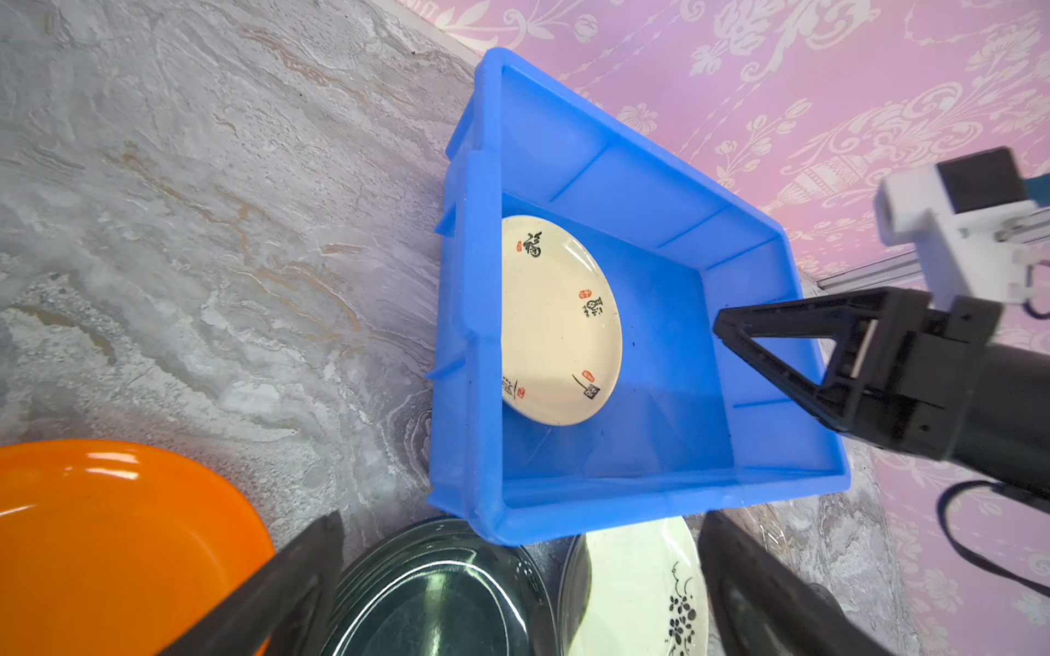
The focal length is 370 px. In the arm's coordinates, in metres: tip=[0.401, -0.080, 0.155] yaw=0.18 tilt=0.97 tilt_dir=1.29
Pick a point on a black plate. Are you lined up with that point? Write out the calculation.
Black plate: at (443, 601)
Spot straight below the gripper: (381, 498)
Offset right in the image ≈ 0.037 m
Offset up in the image ≈ -0.049 m
Image right, in the arm's axes = (cos(yaw), sin(yaw)) = (cos(0.18), sin(0.18)) = (0.984, 0.179)
Image up, in the arm's axes = (-sin(yaw), cos(yaw)) = (-0.179, 0.984)
Move = offset right × image right + offset up × image up = 0.037 × (0.984, 0.179) + (-0.049) × (-0.179, 0.984) = (0.045, -0.042) m
Target = tip + move = (0.401, -0.080) + (0.045, -0.042) = (0.446, -0.122) m
Length of the move = √(0.045² + (-0.042)²) = 0.062 m
Lined up (within 0.02 m)? 0.062 ≥ 0.02, so no
